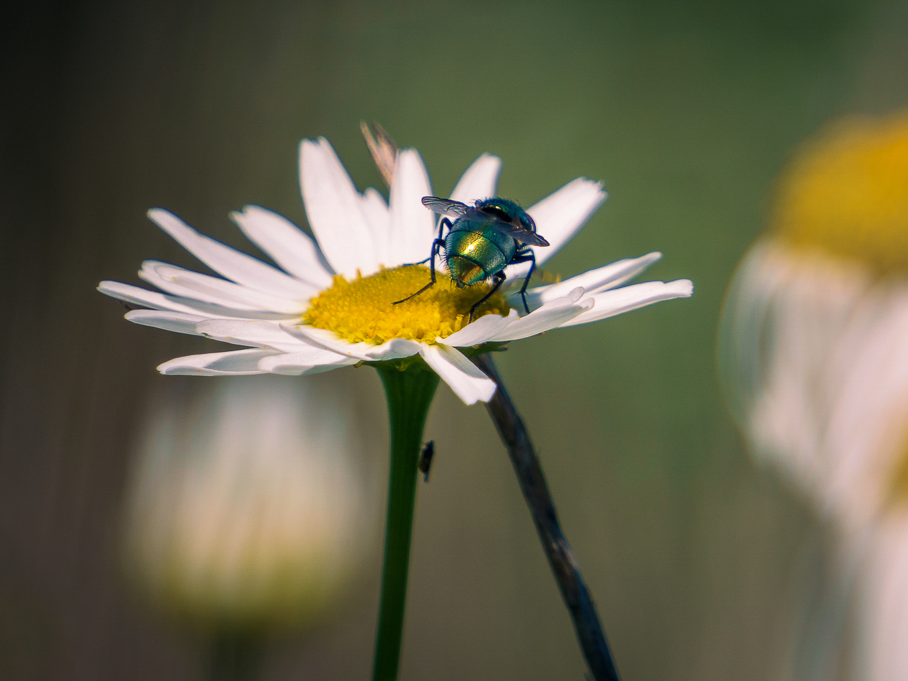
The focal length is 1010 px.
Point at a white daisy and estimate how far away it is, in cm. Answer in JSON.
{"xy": [371, 278], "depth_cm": 6.9}
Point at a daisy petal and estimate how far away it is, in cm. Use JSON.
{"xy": [178, 302], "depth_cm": 6.5}
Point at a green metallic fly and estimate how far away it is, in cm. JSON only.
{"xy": [482, 244], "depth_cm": 6.9}
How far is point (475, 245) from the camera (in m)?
0.069
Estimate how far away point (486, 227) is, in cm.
7.0
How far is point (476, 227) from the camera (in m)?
0.070
